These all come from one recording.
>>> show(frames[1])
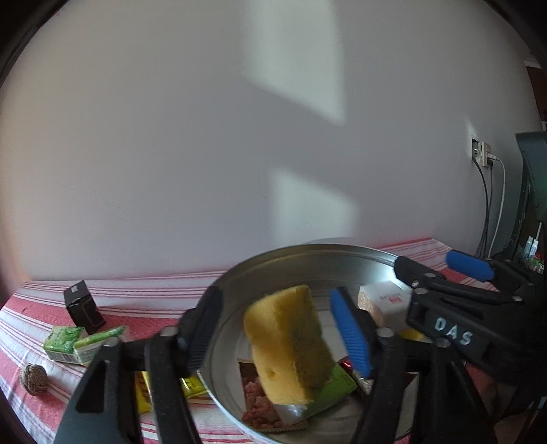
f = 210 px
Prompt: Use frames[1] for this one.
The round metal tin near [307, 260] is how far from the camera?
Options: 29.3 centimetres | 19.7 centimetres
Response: 29.3 centimetres

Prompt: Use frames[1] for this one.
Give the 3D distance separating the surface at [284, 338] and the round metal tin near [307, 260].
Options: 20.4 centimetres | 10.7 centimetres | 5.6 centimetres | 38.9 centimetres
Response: 20.4 centimetres

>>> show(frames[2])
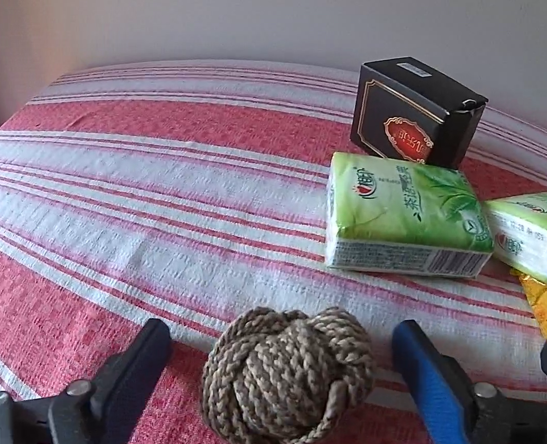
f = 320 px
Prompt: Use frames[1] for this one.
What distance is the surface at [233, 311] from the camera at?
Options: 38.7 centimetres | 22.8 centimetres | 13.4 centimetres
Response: 22.8 centimetres

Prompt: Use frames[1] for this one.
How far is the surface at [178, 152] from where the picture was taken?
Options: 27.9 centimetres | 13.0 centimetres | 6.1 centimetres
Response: 27.9 centimetres

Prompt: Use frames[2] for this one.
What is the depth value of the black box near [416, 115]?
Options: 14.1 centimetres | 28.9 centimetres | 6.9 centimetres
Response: 14.1 centimetres

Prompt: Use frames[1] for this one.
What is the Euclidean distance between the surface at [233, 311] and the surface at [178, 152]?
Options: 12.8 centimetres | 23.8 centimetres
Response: 23.8 centimetres

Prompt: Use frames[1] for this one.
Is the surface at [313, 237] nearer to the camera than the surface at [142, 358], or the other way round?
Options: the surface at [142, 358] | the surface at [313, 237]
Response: the surface at [142, 358]

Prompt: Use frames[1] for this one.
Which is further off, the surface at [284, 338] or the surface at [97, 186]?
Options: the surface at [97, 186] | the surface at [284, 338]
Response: the surface at [97, 186]

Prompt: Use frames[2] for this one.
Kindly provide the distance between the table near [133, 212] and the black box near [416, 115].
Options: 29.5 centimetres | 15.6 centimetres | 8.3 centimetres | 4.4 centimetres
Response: 15.6 centimetres

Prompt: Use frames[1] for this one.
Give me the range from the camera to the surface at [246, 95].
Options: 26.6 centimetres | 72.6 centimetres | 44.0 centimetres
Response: 26.6 centimetres

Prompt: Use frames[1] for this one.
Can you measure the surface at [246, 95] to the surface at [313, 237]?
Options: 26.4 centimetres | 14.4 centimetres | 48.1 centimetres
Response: 26.4 centimetres

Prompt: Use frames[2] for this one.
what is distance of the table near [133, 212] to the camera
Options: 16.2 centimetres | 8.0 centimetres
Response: 16.2 centimetres

